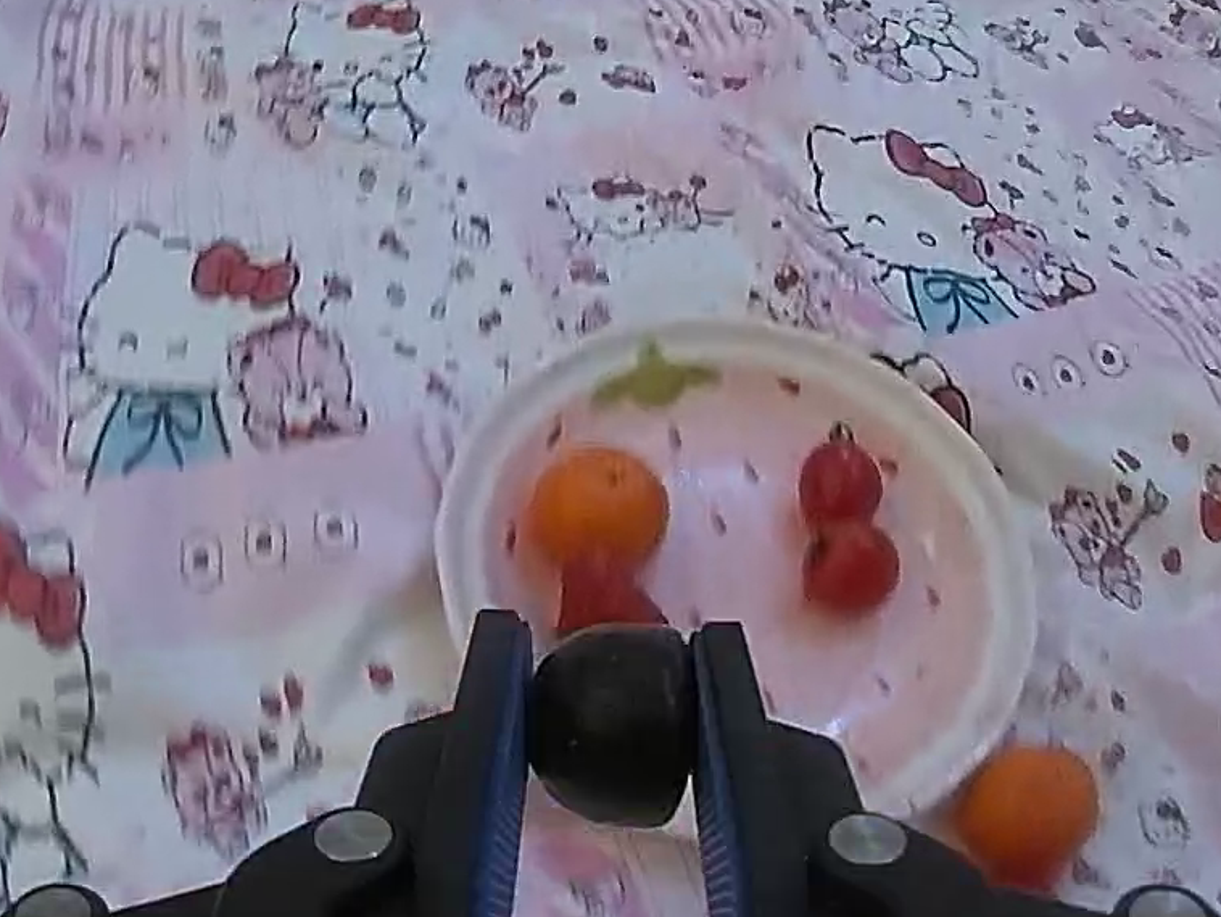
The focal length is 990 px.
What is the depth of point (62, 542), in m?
0.281
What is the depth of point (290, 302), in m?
0.365
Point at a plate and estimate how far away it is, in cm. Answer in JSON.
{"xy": [983, 634], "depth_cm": 31.0}
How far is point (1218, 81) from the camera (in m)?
0.577
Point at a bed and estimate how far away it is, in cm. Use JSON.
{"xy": [211, 263], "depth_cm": 37.8}
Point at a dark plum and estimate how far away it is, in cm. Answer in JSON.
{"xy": [611, 719], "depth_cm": 10.7}
